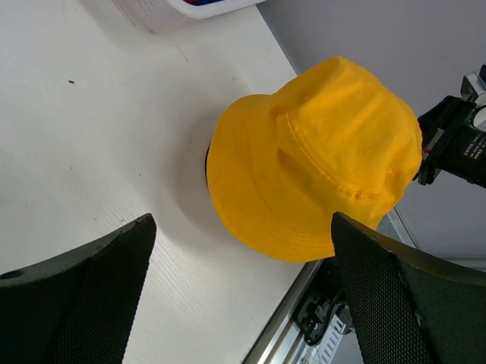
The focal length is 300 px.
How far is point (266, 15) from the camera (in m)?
0.613
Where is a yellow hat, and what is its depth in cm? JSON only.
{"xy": [319, 162], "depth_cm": 22.9}
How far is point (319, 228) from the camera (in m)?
0.277
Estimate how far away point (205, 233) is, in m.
0.395
